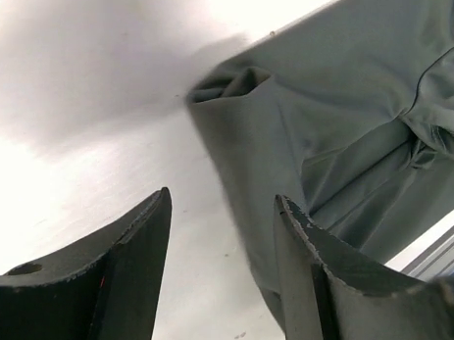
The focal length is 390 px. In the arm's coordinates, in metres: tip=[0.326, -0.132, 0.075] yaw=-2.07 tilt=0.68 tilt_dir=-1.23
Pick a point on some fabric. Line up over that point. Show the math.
Fabric: pixel (374, 114)
Going straight down, the gripper lands at: (167, 146)
Error right in the image ≈ 0.137 m
Error up in the image ≈ 0.003 m
Image right, in the arm's axes = (cos(yaw), sin(yaw)) = (cos(-2.07), sin(-2.07)) = (-0.479, -0.878)
Image up, in the arm's axes = (-sin(yaw), cos(yaw)) = (0.878, -0.479)
Move = error right × image right + error up × image up = 0.137 × (-0.479, -0.878) + 0.003 × (0.878, -0.479) = (-0.063, -0.122) m
Target = tip + move = (0.326, -0.132) + (-0.063, -0.122) = (0.263, -0.254) m
Distance to move = √((-0.063)² + (-0.122)²) = 0.137 m
Already lined up (within 0.02 m)? 0.137 ≥ 0.02, so no
